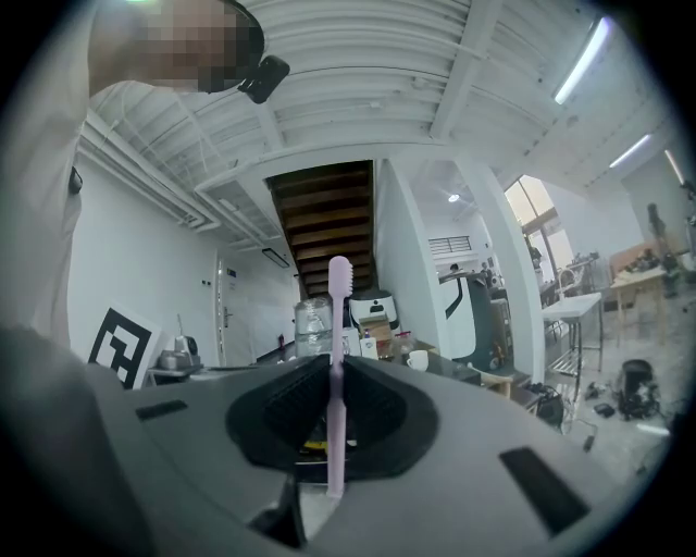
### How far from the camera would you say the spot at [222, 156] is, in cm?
122.7 cm

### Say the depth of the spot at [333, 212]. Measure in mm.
2069 mm

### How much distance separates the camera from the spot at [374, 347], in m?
0.887 m

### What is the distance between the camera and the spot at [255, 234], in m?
2.526 m

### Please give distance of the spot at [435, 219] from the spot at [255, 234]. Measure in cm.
603.2 cm

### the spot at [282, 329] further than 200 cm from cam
yes

